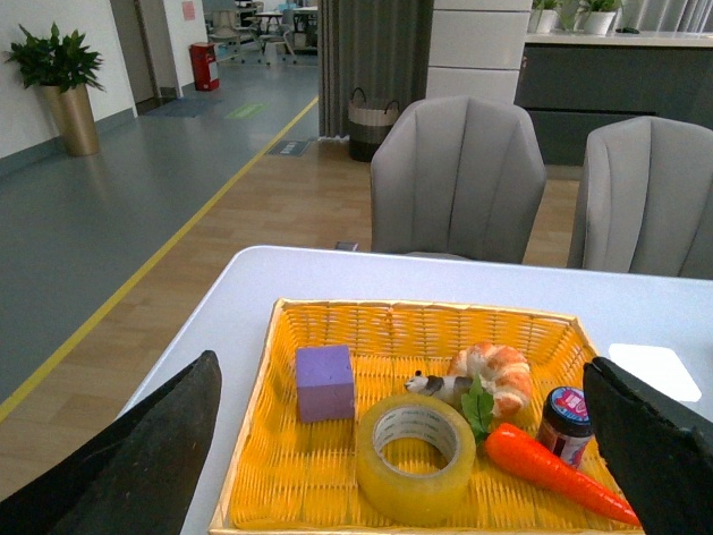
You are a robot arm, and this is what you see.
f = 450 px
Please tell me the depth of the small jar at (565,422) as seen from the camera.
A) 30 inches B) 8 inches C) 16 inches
C
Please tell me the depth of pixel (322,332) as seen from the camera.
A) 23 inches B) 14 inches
A
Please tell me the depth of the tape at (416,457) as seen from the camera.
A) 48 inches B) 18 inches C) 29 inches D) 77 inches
B
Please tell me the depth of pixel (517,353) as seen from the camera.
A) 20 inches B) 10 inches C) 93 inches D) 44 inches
A
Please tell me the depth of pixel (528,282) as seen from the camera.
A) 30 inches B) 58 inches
A
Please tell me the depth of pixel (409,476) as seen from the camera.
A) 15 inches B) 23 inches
A
